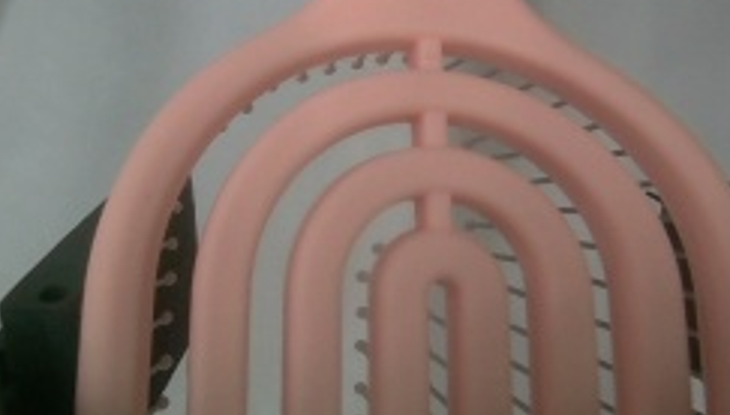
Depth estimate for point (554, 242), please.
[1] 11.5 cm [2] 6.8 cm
2
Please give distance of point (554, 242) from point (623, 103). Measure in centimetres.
1.8 cm
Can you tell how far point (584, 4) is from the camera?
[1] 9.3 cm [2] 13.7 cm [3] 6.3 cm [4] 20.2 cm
4
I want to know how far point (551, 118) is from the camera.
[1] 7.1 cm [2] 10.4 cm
1
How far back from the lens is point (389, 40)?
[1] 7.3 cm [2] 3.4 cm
1
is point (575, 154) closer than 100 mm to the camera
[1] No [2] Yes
2
